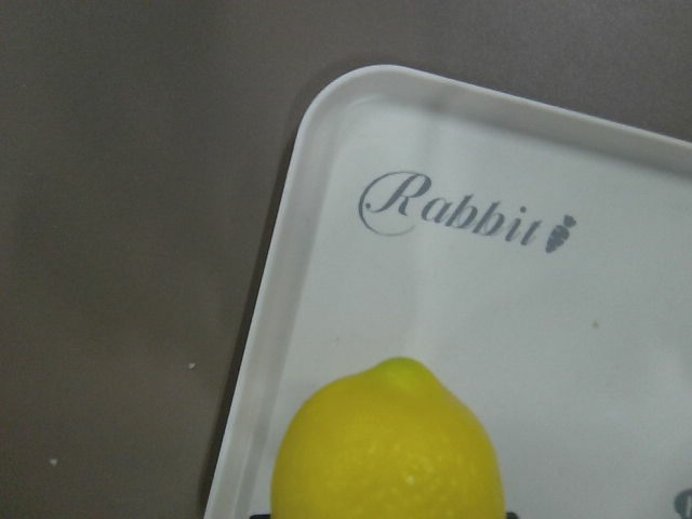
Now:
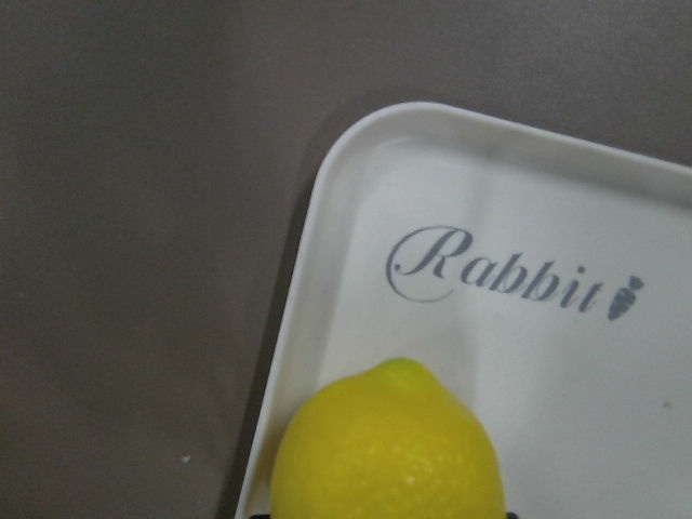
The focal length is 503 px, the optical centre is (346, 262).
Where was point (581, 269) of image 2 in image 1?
[523, 209]
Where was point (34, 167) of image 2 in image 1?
[61, 119]
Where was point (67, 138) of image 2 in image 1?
[89, 95]
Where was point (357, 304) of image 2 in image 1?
[334, 237]
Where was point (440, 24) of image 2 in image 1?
out of view
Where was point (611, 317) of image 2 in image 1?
[548, 250]
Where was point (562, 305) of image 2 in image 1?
[507, 239]
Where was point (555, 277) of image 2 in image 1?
[501, 215]
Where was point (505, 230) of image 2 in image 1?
[459, 175]
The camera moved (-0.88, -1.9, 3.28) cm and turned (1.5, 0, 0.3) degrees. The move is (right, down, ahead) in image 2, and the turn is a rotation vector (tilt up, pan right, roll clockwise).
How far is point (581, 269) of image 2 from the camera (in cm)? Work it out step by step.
Match in image 1: (523, 209)
Lens distortion: small
Corrected for the turn = (523, 209) rotated by (-1.5, 0, -0.3) degrees = (522, 221)
Parallax in x = 522 - 581 = -59 px
Pixels from centre = 522 - 346 = 176 px
Depth = (focal length * move right - pixels from centre * move ahead) / parallax = (503 * (-0.88) - 176 * 3.28) / (-59) = (-442.64 - 577.28) / (-59) = -1019.92 / (-59) = 17.3 cm
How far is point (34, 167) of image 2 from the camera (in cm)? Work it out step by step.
Match in image 1: (61, 119)
Lens distortion: small
Corrected for the turn = (61, 119) rotated by (-1.5, 0, -0.3) degrees = (62, 135)
Parallax in y = 135 - 167 = -32 px
Pixels from centre = 135 - 262 = -127 px
Depth = (focal length * move down - pixels from centre * move ahead) / parallax = (503 * (-1.9) - (-127) * 3.28) / (-32) = (-955.7 - (-416.56)) / (-32) = -539.14 / (-32) = 16.8 cm
